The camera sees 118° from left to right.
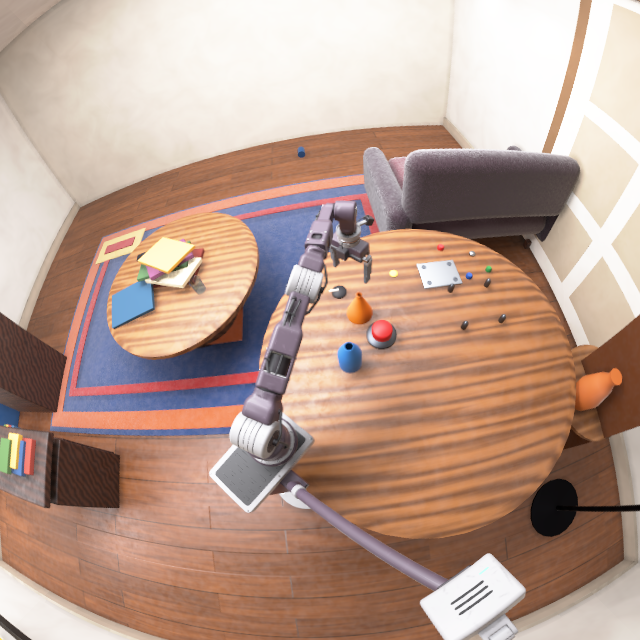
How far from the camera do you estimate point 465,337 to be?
1006 mm

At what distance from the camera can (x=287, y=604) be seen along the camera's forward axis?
118.0 cm

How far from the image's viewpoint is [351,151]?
2950mm

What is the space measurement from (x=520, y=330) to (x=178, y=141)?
3.830m

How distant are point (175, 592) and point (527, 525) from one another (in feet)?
6.898

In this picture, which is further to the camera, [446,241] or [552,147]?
[552,147]

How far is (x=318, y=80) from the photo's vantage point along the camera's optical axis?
262.0cm

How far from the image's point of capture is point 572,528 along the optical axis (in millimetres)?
1111

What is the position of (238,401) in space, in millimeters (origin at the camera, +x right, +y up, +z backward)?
(-491, -491, -1786)

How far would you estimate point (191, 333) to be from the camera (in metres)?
1.488

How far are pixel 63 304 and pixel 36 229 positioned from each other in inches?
51.26

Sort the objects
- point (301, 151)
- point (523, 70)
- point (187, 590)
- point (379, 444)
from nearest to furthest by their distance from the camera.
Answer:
point (379, 444)
point (187, 590)
point (523, 70)
point (301, 151)

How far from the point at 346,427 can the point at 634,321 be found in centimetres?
108.9

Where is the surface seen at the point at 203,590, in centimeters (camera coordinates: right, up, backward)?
(-67.8, -157.5, -123.3)

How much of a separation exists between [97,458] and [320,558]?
4.779ft

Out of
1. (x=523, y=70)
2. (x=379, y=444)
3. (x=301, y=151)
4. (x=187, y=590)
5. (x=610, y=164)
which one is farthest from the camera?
(x=301, y=151)

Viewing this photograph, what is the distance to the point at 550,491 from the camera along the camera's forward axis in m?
1.251

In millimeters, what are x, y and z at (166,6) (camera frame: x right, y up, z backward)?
(-1451, 2964, -1586)

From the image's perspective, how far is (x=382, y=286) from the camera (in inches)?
45.20

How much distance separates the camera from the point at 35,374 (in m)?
1.707

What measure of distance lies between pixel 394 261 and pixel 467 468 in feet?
2.649

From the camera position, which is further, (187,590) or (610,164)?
(187,590)

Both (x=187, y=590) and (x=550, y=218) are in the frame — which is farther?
(x=550, y=218)
